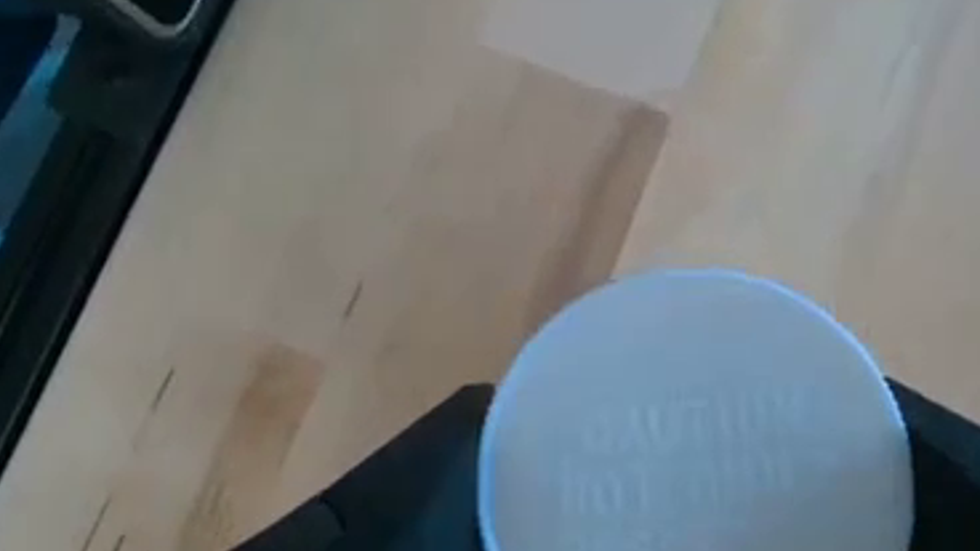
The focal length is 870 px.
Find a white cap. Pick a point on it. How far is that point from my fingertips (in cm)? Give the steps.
Where the fingertips would meet: at (683, 418), depth ≈ 10.9 cm
White cap: at (696, 459), depth ≈ 8.6 cm
Forward = object depth - fingertip depth = 8.6 - 10.9 = -2.3 cm
Right of the fingertips ≈ -0.1 cm
Down from the fingertips ≈ 0.0 cm
Total distance = √(forward² + right² + down²) = √((-2.3)² + (-0.1)² + 0.0²) = 2.3 cm
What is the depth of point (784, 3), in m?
0.17
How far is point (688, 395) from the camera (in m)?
0.09
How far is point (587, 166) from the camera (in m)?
0.17
